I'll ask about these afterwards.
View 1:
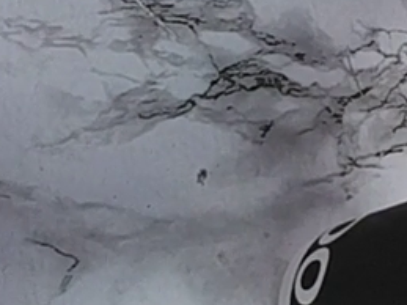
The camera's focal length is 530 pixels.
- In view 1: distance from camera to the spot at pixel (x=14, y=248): 151 mm
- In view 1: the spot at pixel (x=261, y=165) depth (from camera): 191 mm
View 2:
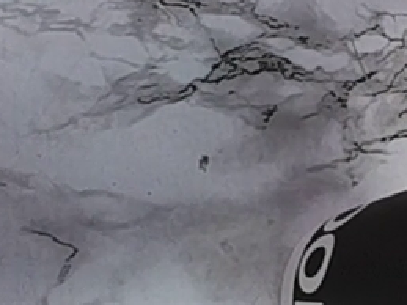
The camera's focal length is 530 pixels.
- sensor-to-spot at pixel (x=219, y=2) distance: 191 mm
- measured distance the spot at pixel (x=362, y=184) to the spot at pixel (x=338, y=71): 47 mm
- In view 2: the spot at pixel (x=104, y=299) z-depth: 154 mm
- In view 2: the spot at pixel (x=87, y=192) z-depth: 159 mm
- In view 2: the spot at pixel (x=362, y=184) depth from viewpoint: 200 mm
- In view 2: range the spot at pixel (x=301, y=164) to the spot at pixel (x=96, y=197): 76 mm
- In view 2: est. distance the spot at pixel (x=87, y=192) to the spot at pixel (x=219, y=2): 84 mm
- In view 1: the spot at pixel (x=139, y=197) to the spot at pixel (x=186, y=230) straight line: 19 mm
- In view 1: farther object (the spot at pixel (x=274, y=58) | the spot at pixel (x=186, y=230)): The spot at pixel (x=274, y=58)
